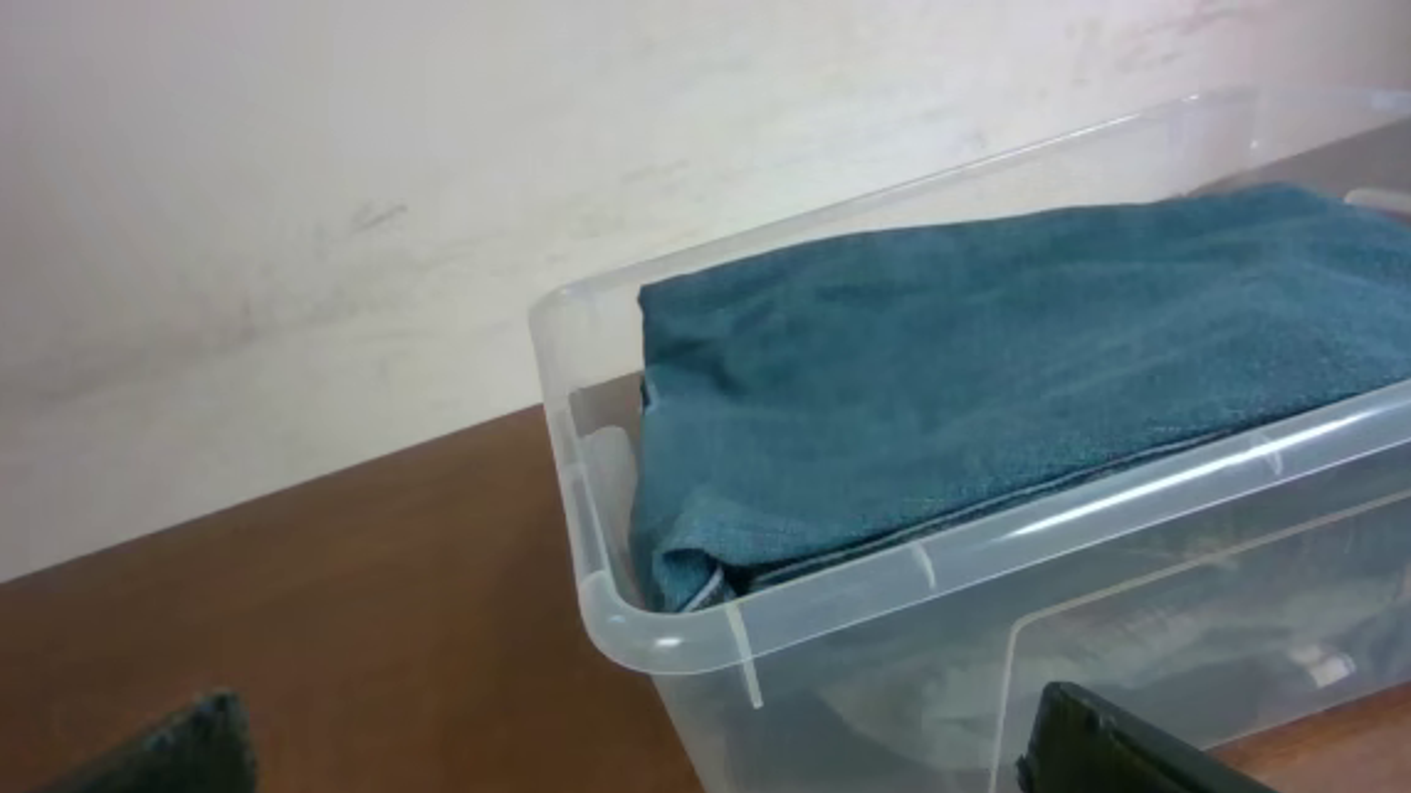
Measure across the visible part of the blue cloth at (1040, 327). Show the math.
Actual size ~ 29.0 cm
Edge pixels: (642, 457), (1380, 217)
Apparent size = sqrt((1380 - 642)**2 + (457 - 217)**2) = 776 px
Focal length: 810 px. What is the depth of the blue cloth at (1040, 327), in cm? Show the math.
Depth = focal length * actual size / apparent size = 810 * 29.0 / 776 = 30.3 cm
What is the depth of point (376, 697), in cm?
38.1
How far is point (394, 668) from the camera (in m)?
0.395
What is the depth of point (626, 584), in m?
0.205
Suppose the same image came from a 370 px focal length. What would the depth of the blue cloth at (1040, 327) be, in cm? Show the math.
Depth = focal length * actual size / apparent size = 370 * 29.0 / 776 = 13.8 cm
